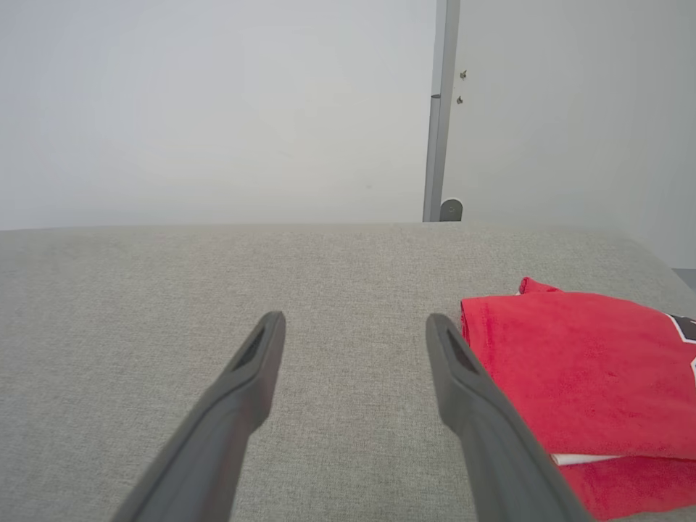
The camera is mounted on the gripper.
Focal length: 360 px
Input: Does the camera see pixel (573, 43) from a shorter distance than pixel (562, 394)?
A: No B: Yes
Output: A
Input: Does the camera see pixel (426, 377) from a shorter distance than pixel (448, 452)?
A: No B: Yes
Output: A
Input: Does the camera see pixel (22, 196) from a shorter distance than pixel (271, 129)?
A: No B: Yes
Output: A
